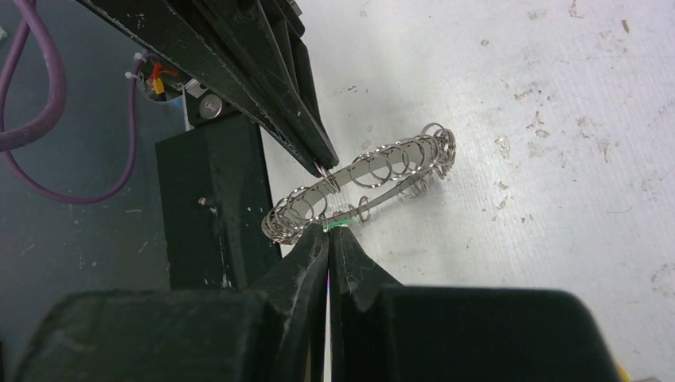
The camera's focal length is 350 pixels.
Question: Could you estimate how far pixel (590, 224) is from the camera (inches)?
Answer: 10.8 in or so.

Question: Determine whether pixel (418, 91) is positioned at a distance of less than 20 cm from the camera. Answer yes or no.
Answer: no

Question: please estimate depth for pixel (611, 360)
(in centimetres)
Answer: It's about 3.1 cm away.

